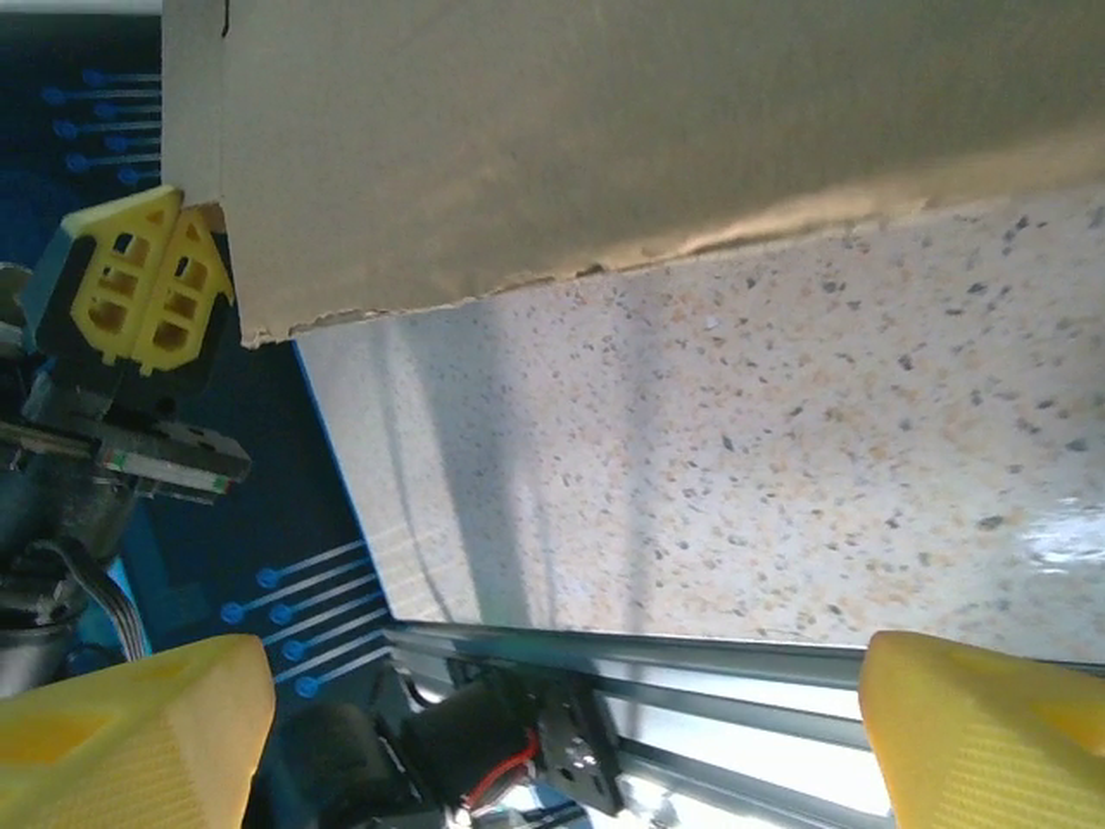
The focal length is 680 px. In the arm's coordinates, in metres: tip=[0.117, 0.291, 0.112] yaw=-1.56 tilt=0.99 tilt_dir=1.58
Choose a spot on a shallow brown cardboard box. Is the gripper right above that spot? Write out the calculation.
Shallow brown cardboard box: at (397, 154)
Spot straight below the gripper: (960, 463)
Offset right in the image: about -0.089 m
Offset up in the image: about 0.060 m
Image right, in the arm's axes = (cos(yaw), sin(yaw)) = (cos(-1.56), sin(-1.56)) = (0.011, -1.000)
Image up, in the arm's axes = (-sin(yaw), cos(yaw)) = (1.000, 0.011)
Move = offset right * image right + offset up * image up = -0.089 * (0.011, -1.000) + 0.060 * (1.000, 0.011) = (0.059, 0.090) m
Goal = tip + move = (0.117, 0.291) + (0.059, 0.090) = (0.176, 0.381) m
Distance to move = sqrt(0.059^2 + 0.090^2) = 0.108 m
Lined up (within 0.02 m)? 0.108 >= 0.02, so no
